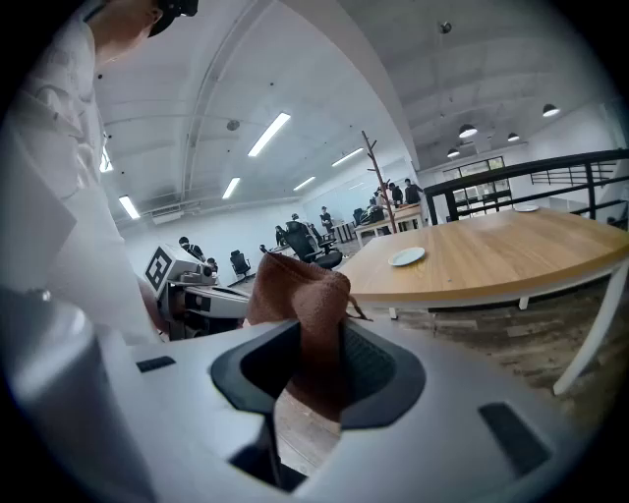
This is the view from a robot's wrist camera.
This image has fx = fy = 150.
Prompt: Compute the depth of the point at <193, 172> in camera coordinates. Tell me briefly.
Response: About 297.6 centimetres.

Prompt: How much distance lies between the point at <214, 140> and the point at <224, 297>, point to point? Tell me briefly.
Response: My estimate is 413.9 centimetres.

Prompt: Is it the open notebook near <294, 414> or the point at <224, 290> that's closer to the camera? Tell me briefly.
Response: There isn't an open notebook in this view.

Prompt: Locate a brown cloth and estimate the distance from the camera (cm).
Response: <300, 295>, 10.7 centimetres

